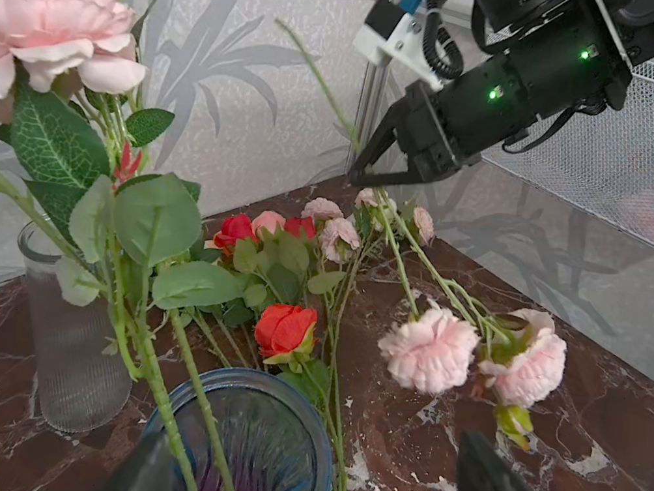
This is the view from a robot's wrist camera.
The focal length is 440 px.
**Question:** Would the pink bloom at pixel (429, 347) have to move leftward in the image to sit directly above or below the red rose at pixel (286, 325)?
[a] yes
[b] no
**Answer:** [a]

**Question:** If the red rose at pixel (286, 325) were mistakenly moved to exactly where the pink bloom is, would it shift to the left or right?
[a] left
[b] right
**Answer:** [b]

